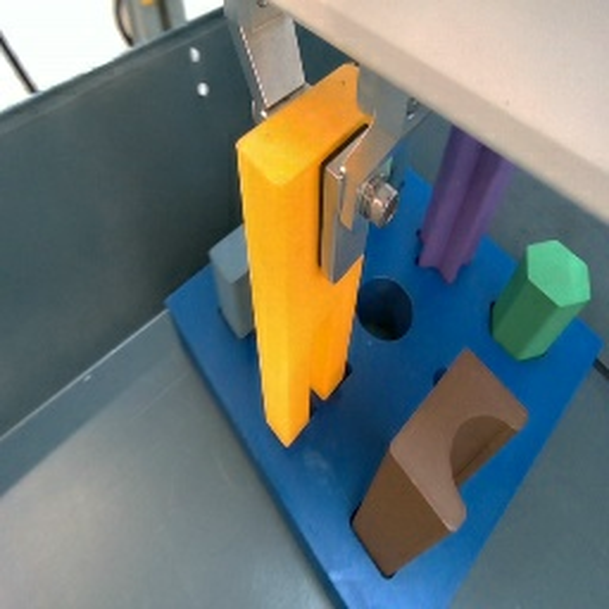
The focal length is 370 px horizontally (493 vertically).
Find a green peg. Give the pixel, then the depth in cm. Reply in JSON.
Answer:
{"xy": [548, 298], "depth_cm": 22.2}

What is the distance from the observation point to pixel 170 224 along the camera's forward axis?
31.1 cm

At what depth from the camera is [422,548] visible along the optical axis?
0.144 meters

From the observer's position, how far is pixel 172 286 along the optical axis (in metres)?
0.335

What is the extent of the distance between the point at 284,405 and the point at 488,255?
20.4 cm

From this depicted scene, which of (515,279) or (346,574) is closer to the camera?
(346,574)

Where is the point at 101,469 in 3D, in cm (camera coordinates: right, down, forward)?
(-14.5, 9.2, 27.2)

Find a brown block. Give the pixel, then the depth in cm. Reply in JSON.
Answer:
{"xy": [438, 467], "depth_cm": 12.7}

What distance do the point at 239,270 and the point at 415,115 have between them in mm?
147

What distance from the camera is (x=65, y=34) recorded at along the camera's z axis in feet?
0.972

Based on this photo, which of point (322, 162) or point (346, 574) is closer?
point (322, 162)

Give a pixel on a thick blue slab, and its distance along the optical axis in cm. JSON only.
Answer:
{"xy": [298, 488], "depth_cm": 22.1}

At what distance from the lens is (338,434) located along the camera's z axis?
0.235m

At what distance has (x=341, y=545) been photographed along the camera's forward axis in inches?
8.19

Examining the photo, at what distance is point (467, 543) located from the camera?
0.209 m

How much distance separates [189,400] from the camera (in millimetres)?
296

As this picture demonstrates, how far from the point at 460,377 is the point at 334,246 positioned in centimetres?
6.2

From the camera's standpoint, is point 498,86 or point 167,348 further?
point 167,348

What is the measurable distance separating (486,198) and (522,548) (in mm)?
181

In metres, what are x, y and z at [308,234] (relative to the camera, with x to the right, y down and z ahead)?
(0.004, -0.018, 0.131)
